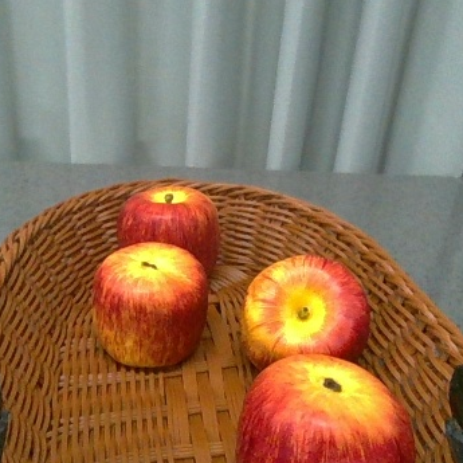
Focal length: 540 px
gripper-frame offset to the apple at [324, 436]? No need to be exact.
It's 47 millimetres to the right, 79 millimetres down and 56 millimetres forward.
